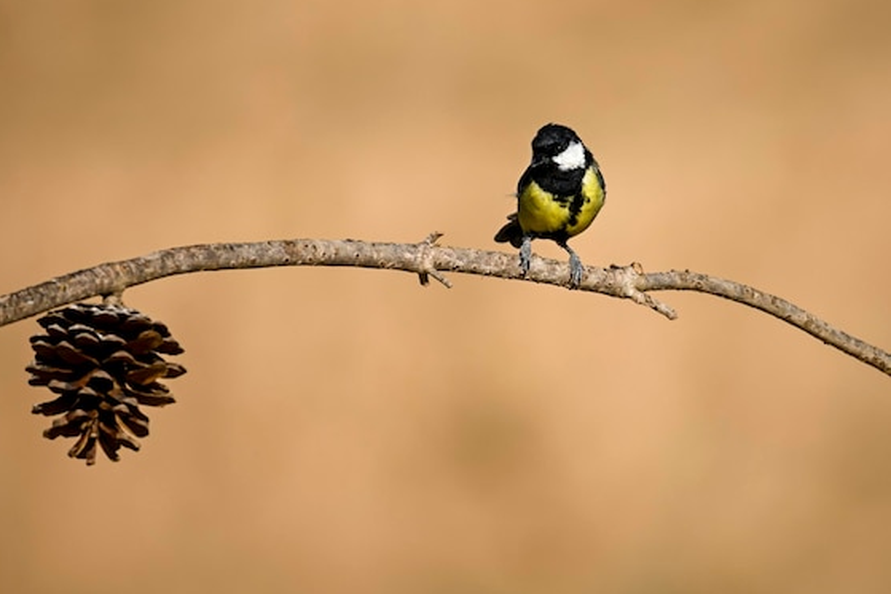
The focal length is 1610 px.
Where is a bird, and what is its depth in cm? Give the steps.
Position in the image: (555, 196)
Edge pixels: (525, 274), (571, 129)
Size in pixels = √((571 - 525)² + (274 - 129)²) = 152 px
Physical size ≈ 9.5 cm
Depth = focal length × physical size / size in pixels = 1610 × 9.5 / 152 = 100.6 cm
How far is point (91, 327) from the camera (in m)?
0.630
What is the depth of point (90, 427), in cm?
63.7
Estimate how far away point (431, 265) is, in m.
0.725
